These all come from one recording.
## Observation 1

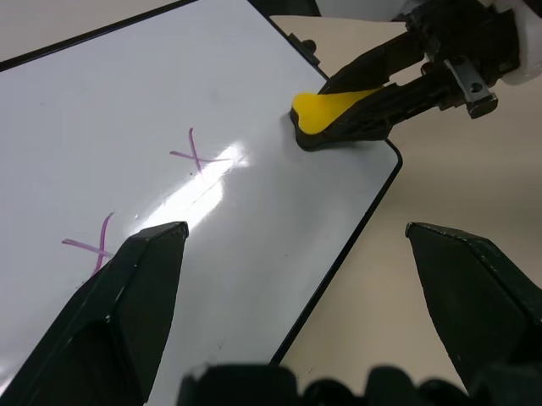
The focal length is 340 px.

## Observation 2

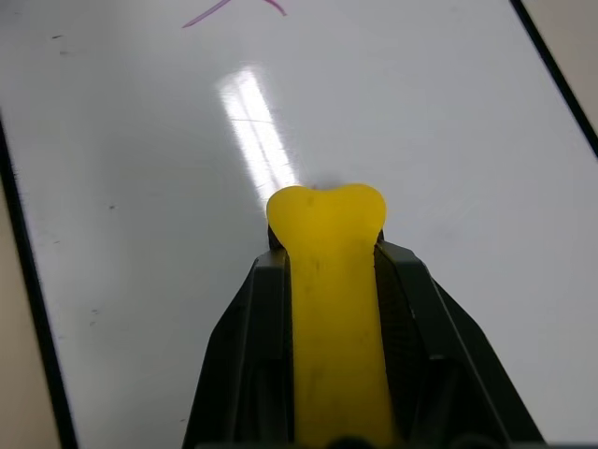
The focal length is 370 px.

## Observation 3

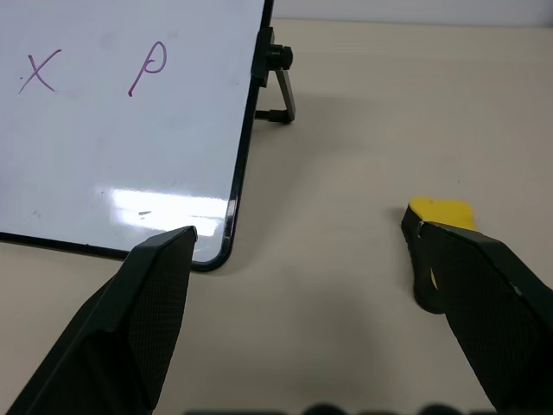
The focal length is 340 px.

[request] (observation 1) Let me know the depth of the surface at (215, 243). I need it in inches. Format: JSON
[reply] {"result_in": 7.0}
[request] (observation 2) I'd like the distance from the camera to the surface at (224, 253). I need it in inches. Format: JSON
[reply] {"result_in": 4.8}
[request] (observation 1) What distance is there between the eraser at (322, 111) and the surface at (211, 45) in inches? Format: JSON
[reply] {"result_in": 3.6}
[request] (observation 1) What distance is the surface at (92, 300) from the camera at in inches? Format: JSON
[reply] {"result_in": 2.4}
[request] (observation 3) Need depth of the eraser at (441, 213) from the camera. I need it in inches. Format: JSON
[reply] {"result_in": 7.9}
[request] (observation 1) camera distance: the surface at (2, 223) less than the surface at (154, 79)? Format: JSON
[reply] {"result": true}
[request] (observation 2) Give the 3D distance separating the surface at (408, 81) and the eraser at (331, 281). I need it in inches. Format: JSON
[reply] {"result_in": 3.7}
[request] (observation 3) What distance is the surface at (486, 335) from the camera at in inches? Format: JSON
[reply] {"result_in": 2.8}
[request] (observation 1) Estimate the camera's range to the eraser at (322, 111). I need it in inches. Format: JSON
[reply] {"result_in": 8.7}
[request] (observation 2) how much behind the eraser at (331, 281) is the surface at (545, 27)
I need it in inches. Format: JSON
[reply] {"result_in": 2.6}
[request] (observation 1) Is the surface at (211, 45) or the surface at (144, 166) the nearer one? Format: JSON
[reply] {"result": "surface at (144, 166)"}
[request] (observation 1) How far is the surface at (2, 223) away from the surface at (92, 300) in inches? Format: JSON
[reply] {"result_in": 4.5}
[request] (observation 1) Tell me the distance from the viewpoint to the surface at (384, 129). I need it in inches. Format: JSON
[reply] {"result_in": 8.4}
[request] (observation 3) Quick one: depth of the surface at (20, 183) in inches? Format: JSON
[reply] {"result_in": 7.9}
